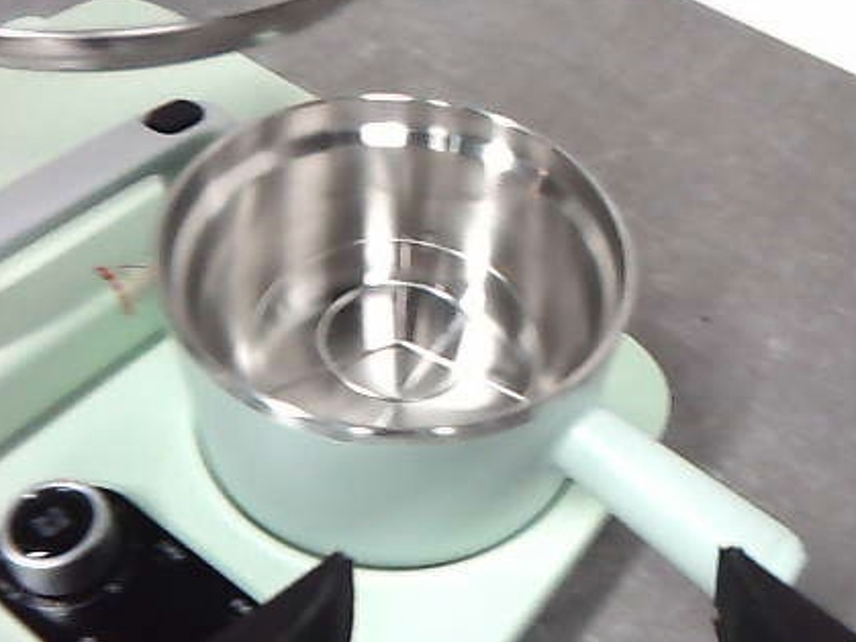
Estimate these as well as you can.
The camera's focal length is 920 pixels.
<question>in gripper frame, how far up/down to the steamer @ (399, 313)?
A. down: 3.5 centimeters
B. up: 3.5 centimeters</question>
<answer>A</answer>
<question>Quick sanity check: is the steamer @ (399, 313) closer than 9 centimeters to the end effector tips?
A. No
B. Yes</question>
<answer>A</answer>
